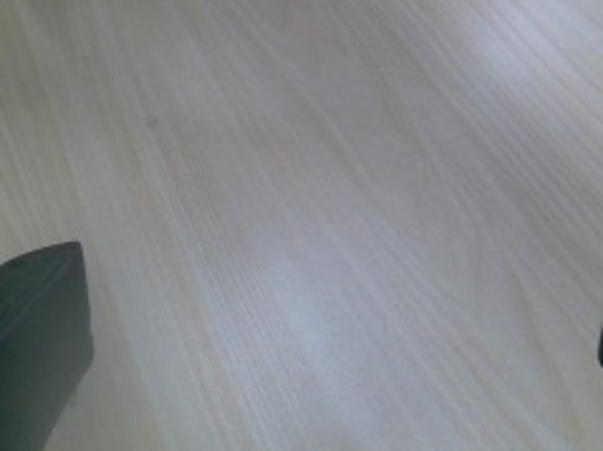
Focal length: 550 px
Estimate depth: pixel x=92, y=177.
Options: 0.243 m | 0.156 m
Answer: 0.243 m
Please determine how far apart pixel x=92, y=177 and pixel x=397, y=359 are.
Options: 0.083 m | 0.153 m | 0.281 m
Answer: 0.153 m
For pixel x=407, y=177 and pixel x=397, y=359, whose distance to the camera is larger?
Options: pixel x=397, y=359 | pixel x=407, y=177
Answer: pixel x=407, y=177
Can you tell if pixel x=344, y=99 is more than 0.4 m away from the camera?
Options: Yes | No
Answer: No
How much distance separates the camera from pixel x=490, y=361?
Options: 0.603 m | 0.352 m | 0.206 m
Answer: 0.206 m
dist pixel x=490, y=361 to pixel x=74, y=230?
Options: 0.360 m | 0.085 m | 0.175 m | 0.740 m
Answer: 0.175 m
How far away from the viewer does pixel x=8, y=49 sit?
Options: 0.285 m | 1.010 m | 0.536 m | 1.903 m
Answer: 0.285 m
